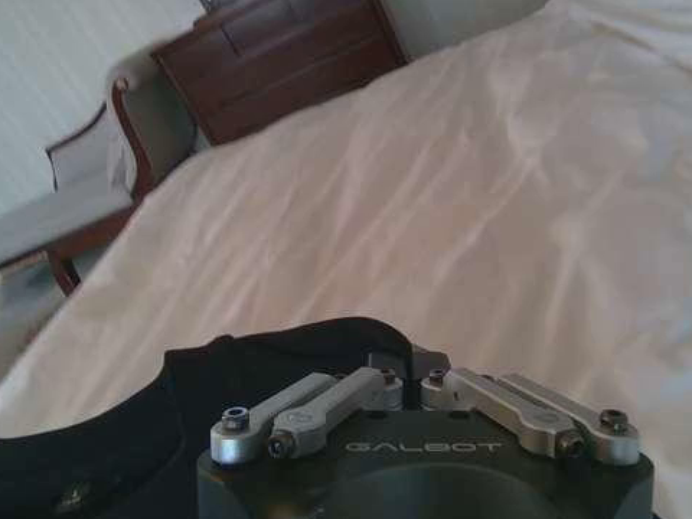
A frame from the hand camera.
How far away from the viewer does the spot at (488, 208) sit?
652 millimeters
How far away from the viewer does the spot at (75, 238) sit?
1725 millimeters
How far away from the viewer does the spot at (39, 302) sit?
3237 millimeters
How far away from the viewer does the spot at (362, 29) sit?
2685 millimeters
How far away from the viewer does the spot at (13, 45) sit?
3328 millimeters
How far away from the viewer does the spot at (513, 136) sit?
776 millimeters
